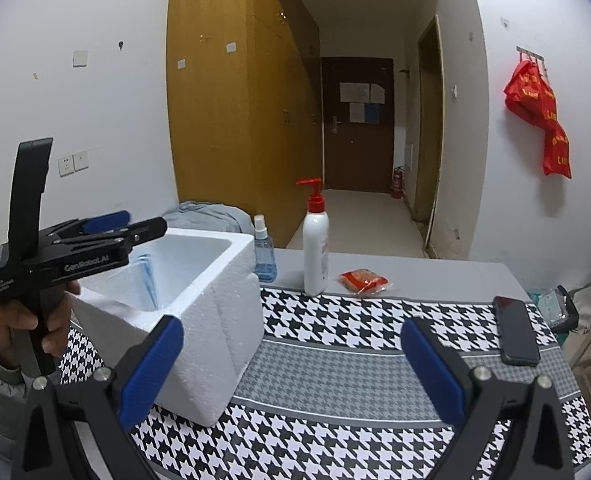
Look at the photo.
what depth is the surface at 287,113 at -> 1994mm
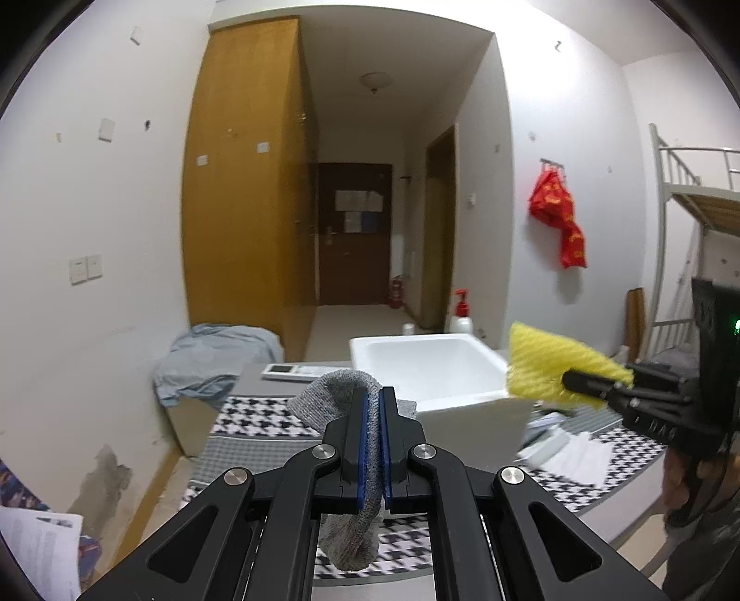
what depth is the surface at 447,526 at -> 48mm
